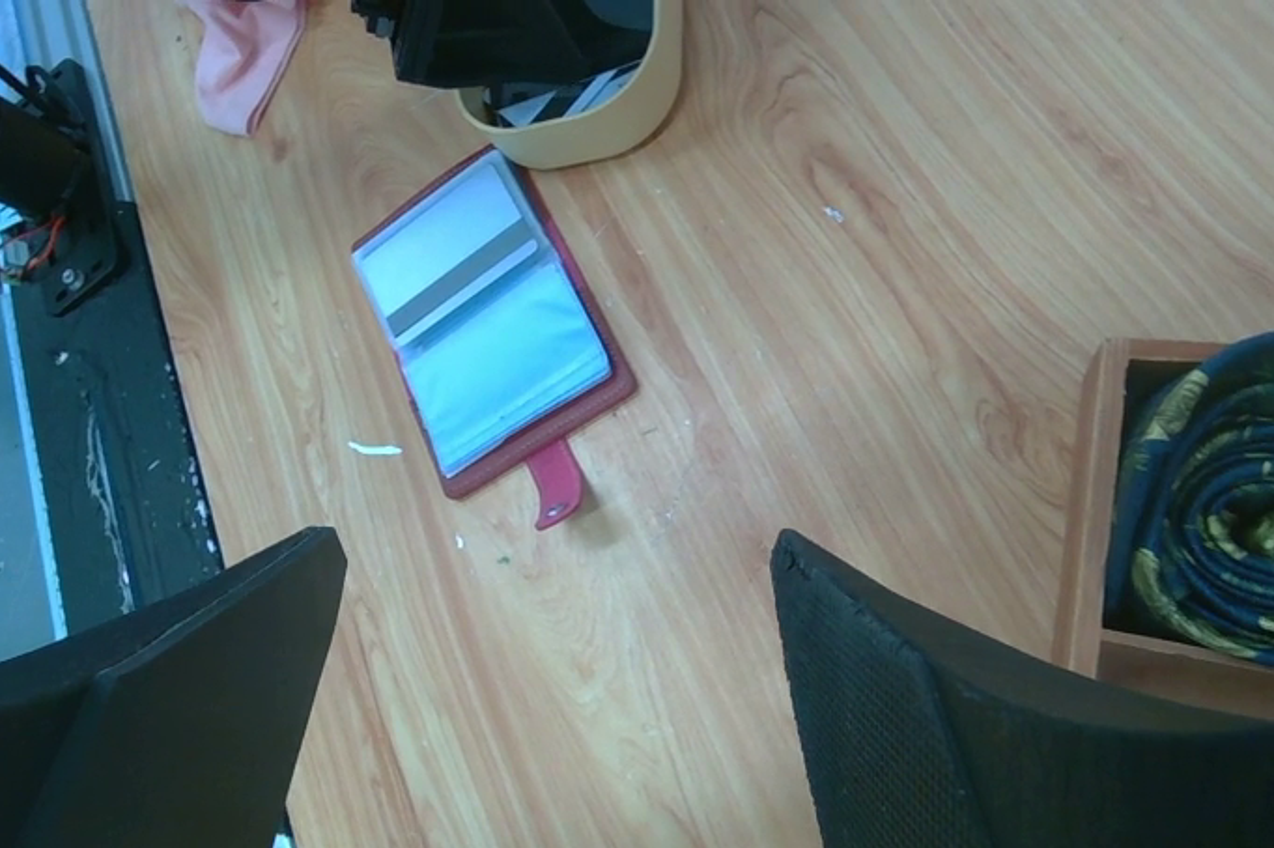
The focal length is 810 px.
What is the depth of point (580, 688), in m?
0.34
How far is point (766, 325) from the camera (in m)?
0.34
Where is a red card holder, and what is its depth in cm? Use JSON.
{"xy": [538, 447], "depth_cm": 36.5}
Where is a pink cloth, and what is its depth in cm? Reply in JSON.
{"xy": [238, 47], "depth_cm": 49.1}
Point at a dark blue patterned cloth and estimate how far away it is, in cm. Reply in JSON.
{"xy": [1243, 542], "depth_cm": 22.4}
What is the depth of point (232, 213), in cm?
48.6
